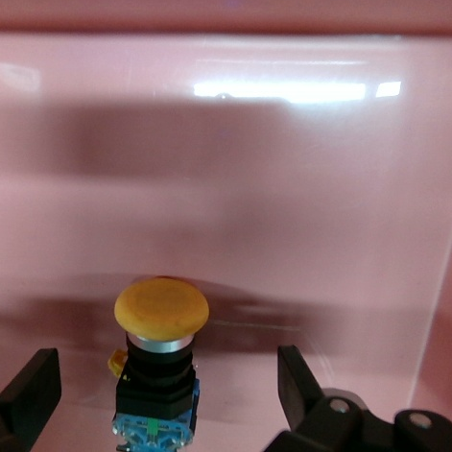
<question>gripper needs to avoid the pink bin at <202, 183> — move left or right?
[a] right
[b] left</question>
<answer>b</answer>
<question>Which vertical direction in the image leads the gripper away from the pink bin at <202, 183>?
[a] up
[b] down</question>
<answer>b</answer>
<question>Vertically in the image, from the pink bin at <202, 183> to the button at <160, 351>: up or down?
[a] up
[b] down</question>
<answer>b</answer>
